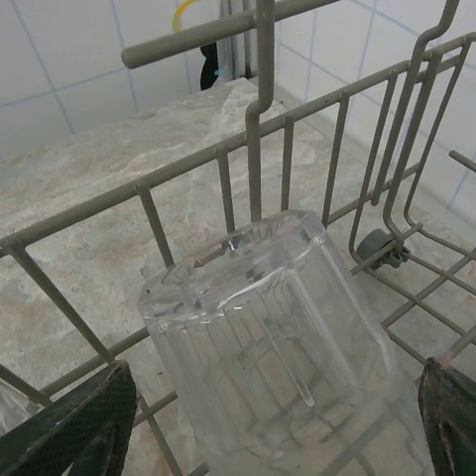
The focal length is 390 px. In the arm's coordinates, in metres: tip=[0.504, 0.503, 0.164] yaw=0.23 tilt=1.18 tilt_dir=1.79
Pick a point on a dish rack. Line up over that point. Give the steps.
Dish rack: pixel (380, 248)
Spot straight below the gripper: below the image
Offset right in the image ≈ 0.074 m
Offset up in the image ≈ 0.136 m
Image right, in the arm's axes = (cos(yaw), sin(yaw)) = (cos(0.23), sin(0.23)) = (0.974, 0.228)
Image up, in the arm's axes = (-sin(yaw), cos(yaw)) = (-0.228, 0.974)
Move = offset right × image right + offset up × image up = 0.074 × (0.974, 0.228) + 0.136 × (-0.228, 0.974) = (0.041, 0.149) m
New position = tip + move = (0.504, 0.503) + (0.041, 0.149) = (0.545, 0.652) m
Distance to move = √(0.041² + 0.149²) = 0.155 m
Lined up to begin with (within 0.02 m)? 0.155 ≥ 0.02, so no
